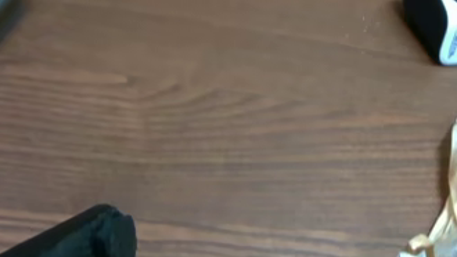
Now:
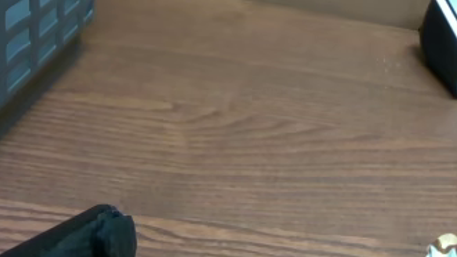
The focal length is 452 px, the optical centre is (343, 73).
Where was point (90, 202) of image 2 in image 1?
[35, 201]
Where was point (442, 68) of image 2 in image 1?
[424, 29]
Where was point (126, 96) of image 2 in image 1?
[75, 67]
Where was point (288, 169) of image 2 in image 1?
[254, 153]
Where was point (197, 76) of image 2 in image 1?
[156, 41]
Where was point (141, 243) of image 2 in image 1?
hidden
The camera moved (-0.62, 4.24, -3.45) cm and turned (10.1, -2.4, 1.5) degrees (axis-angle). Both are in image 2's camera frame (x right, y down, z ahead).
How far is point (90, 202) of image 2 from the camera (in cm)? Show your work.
Same point in image 1: (35, 201)
Lens distortion: small
Without the rotation = (35, 201) rotated by (-10.1, 2.4, -1.5) degrees = (46, 296)
Parallax in y = 296 - 202 = 94 px
Pixels from centre = 296 - 73 = 223 px
Depth = (focal length · move down - pixels from centre · move ahead) / parallax = (452 · 4.24 - 223 · (-3.45)) / 94 = (1916.48 - (-769.35)) / 94 = 2685.83 / 94 = 28.6 cm
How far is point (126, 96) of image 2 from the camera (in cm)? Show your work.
Same point in image 1: (75, 67)
Lens distortion: small
Without the rotation = (75, 67) rotated by (-10.1, 2.4, -1.5) degrees = (97, 153)
Parallax in y = 153 - 96 = 57 px
Pixels from centre = 153 - 73 = 80 px
Depth = (focal length · move down - pixels from centre · move ahead) / parallax = (452 · 4.24 - 80 · (-3.45)) / 57 = (1916.48 - (-276)) / 57 = 2192.48 / 57 = 38.5 cm
